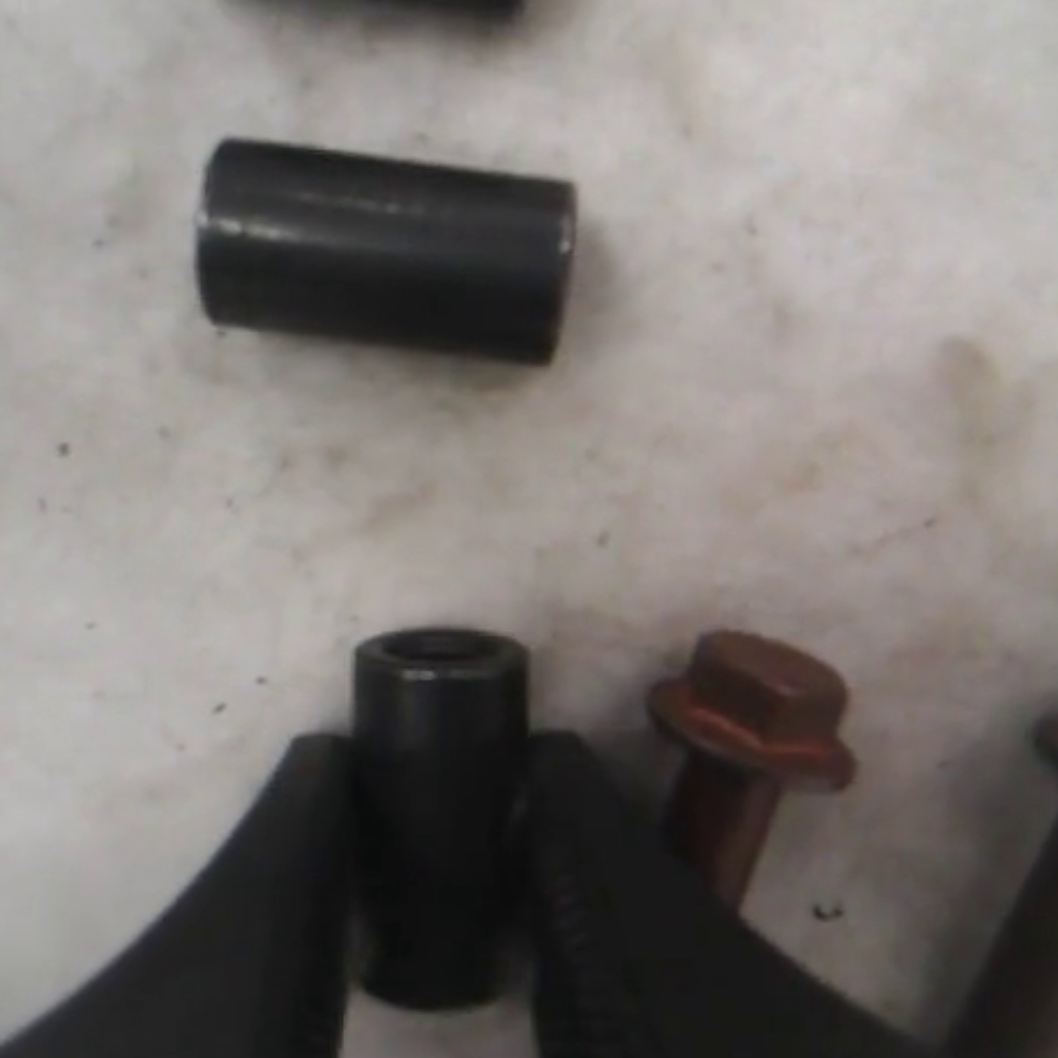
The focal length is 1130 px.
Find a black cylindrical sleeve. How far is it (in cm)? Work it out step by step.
Location: (439, 718)
Edges: (425, 1008), (444, 629)
Size in pixels = sqrt((444 - 425)**2 + (1008 - 629)**2) = 379 px
True size ~ 3.6 cm
Distance from the camera = focal length * true size / size in pixels = 1130 * 3.6 / 379 = 10.7 cm
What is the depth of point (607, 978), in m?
0.077
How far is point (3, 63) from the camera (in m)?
0.116
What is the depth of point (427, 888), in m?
0.105
